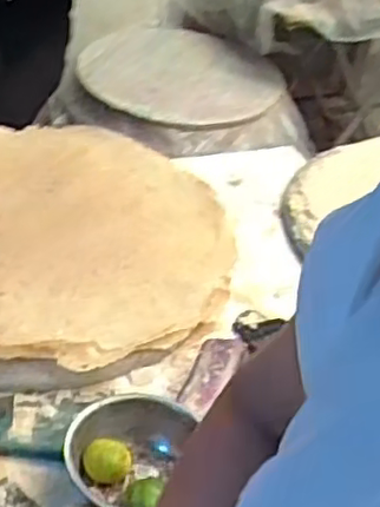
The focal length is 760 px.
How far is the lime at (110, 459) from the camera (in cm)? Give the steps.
Edge pixels: (81, 461), (133, 461)
Real size ~ 5.8 cm
Size in pixels = 133 - 81 = 52 px
Depth = focal length * real size / size in pixels = 760 * 5.8 / 52 = 84.8 cm
